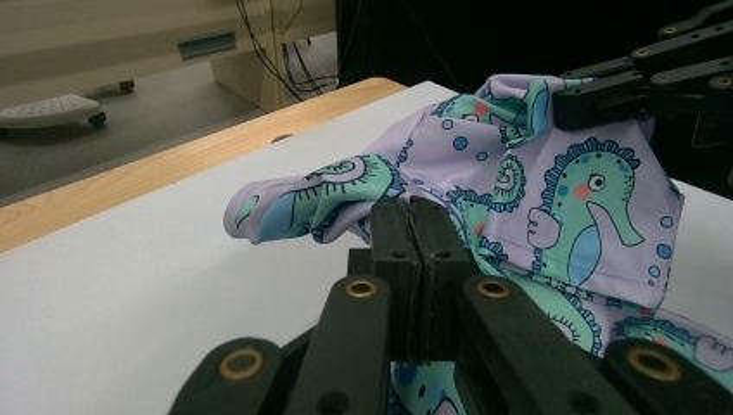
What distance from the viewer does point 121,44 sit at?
1.140 meters

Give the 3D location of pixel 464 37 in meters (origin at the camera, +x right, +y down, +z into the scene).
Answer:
(0.242, -0.425, 0.931)

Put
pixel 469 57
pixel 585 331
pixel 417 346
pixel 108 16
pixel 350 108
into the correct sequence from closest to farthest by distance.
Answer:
pixel 417 346, pixel 585 331, pixel 350 108, pixel 469 57, pixel 108 16

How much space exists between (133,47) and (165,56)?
0.309 feet

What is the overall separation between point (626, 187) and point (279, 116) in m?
0.421

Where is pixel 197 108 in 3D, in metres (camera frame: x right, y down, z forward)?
(-0.776, -0.458, 1.716)

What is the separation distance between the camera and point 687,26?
0.666 feet

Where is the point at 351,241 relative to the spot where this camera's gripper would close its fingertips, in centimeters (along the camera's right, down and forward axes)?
(-2.2, 2.0, 20.1)

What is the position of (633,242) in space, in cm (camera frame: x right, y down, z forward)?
(14.1, 1.9, 19.6)

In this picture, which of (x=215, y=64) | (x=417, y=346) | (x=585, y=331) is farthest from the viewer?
(x=215, y=64)

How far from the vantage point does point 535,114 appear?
0.203m

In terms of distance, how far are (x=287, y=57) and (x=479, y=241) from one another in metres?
1.636

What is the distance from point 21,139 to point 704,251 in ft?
6.581

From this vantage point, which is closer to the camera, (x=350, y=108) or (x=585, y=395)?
(x=585, y=395)

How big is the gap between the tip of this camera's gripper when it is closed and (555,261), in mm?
123

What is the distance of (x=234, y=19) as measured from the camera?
52.85 inches

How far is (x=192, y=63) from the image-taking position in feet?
4.323

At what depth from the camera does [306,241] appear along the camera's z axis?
31.2 centimetres

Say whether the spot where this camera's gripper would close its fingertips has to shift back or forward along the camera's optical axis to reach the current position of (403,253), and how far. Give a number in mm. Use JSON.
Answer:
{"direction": "back", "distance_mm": 33}

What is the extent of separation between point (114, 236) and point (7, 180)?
4.563 ft

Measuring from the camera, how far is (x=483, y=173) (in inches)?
8.19

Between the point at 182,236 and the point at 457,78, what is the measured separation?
0.880 m

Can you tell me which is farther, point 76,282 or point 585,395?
point 76,282

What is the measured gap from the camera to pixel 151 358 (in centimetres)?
23.0

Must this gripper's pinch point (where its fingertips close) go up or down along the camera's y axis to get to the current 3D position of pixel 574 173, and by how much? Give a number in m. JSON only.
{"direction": "up", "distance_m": 0.026}

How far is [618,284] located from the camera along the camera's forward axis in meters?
0.191

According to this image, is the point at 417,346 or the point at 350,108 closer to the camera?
the point at 417,346
